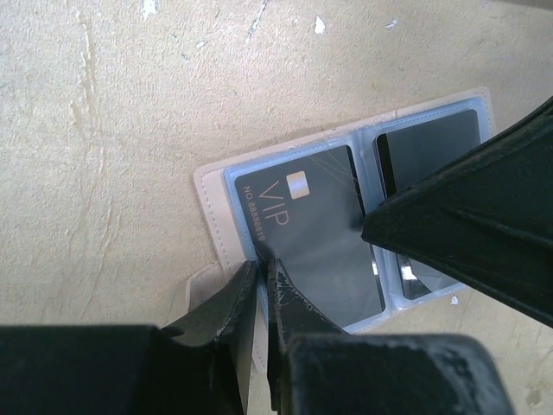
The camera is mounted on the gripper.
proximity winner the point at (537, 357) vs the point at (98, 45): point at (98, 45)
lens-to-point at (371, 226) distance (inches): 5.6
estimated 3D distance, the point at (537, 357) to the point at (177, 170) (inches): 10.1
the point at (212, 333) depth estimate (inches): 2.8
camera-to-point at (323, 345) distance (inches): 1.3
